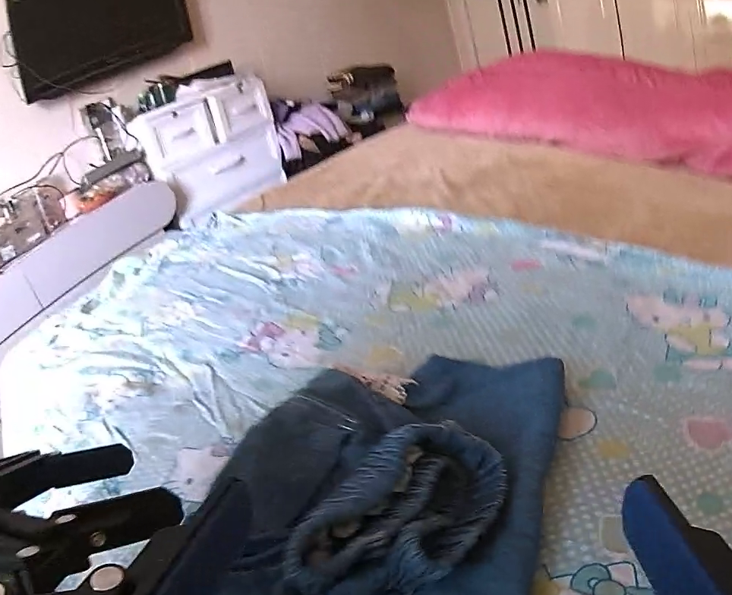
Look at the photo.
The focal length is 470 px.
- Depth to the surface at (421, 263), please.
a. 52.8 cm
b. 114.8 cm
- a. 52.8 cm
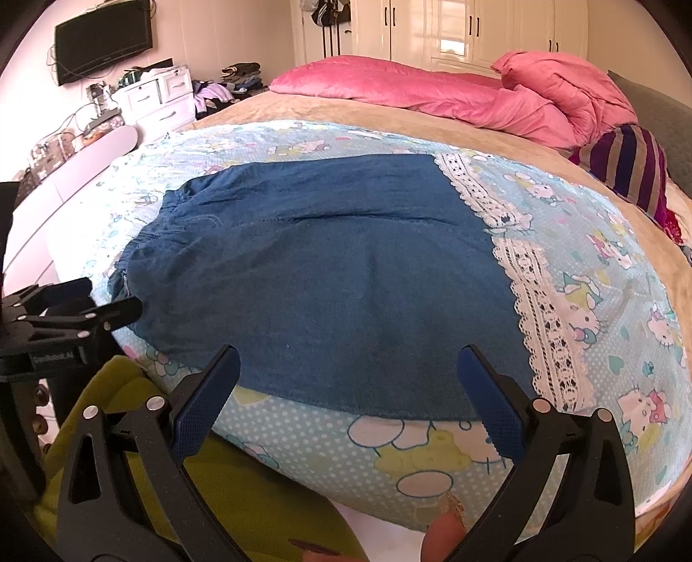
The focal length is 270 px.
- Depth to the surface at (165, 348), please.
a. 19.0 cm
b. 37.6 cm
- a. 19.0 cm
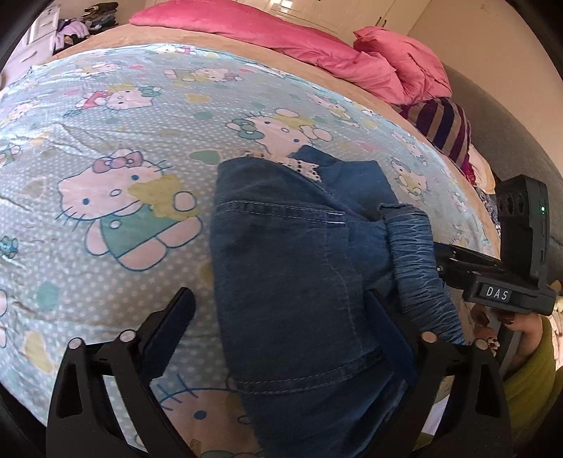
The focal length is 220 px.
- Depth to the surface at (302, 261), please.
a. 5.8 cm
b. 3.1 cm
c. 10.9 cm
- c. 10.9 cm
